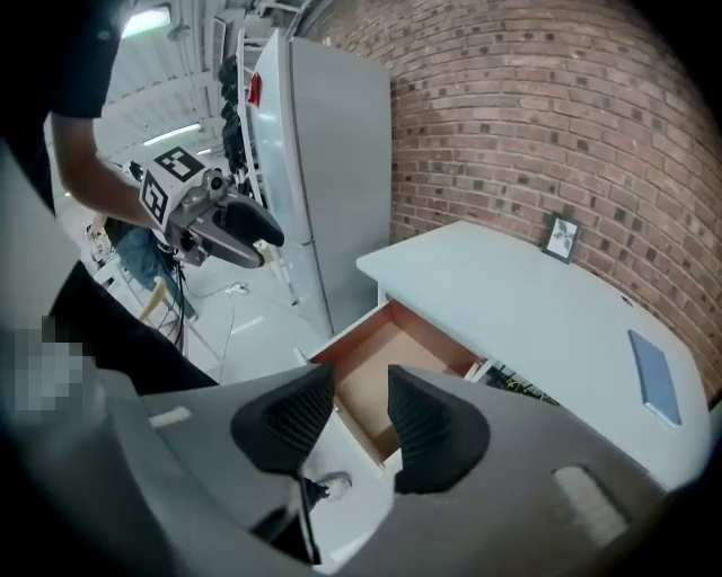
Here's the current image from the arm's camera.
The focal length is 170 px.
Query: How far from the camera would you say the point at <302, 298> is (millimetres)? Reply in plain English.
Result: Measured from the camera, the point at <302, 298> is 1047 millimetres away.
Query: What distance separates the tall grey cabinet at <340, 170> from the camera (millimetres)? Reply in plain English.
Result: The distance between the lens and the tall grey cabinet at <340, 170> is 610 millimetres.
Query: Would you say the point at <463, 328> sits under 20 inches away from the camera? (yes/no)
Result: yes
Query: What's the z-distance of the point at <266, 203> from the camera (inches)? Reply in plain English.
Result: From the viewpoint of this photo, the point at <266, 203> is 35.0 inches away.
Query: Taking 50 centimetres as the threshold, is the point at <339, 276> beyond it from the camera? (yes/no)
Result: yes
